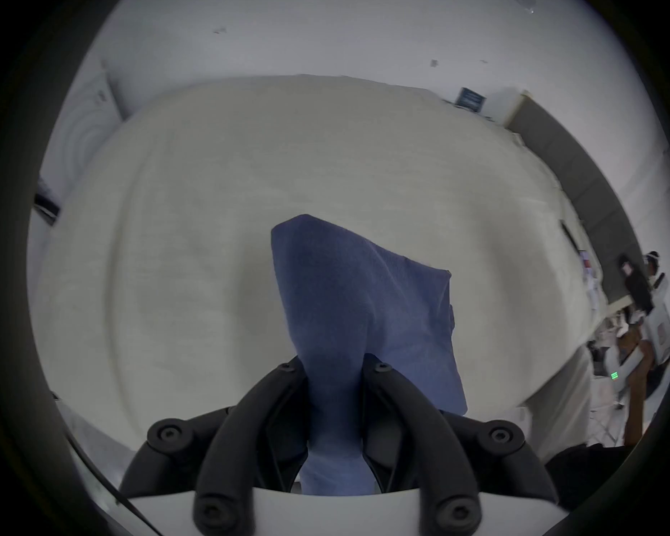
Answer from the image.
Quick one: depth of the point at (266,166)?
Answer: 29.9 cm
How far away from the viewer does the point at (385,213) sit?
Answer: 29.1 cm
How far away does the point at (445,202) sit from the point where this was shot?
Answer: 32.6 cm
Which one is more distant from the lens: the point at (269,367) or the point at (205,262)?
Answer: the point at (205,262)
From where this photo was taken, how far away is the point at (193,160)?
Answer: 29.0 cm
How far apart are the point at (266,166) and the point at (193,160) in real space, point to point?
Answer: 15.9 cm
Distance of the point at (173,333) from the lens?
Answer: 18.6 cm
